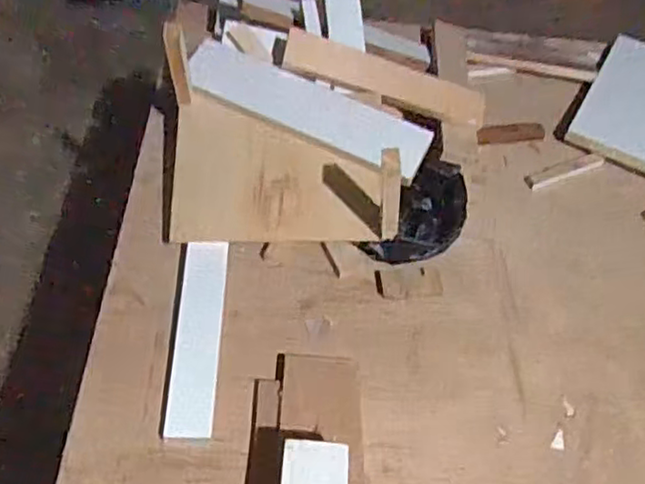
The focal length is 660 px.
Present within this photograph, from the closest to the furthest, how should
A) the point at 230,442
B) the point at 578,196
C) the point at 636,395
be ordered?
the point at 230,442
the point at 636,395
the point at 578,196

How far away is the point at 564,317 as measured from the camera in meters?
0.807

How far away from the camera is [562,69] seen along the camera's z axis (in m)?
1.058

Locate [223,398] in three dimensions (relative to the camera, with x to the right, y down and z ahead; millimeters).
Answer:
(-104, 163, 697)

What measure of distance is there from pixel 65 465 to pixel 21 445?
1.84 inches

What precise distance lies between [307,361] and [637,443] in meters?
0.359

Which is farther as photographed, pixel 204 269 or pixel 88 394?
pixel 204 269

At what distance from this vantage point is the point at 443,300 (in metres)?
0.788

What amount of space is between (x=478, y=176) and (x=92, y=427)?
57.4cm

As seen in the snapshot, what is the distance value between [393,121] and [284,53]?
0.567ft

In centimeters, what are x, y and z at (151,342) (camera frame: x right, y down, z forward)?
(-18.9, 11.1, 73.9)

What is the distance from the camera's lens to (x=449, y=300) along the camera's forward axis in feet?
2.592

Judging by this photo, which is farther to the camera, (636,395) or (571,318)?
(571,318)

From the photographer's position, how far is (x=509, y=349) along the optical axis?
0.762m

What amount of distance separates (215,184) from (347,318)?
0.228 m

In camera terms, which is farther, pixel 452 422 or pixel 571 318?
pixel 571 318

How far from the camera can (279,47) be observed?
0.885 metres

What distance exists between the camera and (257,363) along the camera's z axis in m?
0.722

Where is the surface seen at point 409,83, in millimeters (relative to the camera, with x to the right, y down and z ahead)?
(117, -212, 884)

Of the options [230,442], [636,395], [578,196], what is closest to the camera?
[230,442]

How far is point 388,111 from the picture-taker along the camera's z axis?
863 millimetres

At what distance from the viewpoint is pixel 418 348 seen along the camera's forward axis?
74.4cm

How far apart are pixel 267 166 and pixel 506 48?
1.638 feet
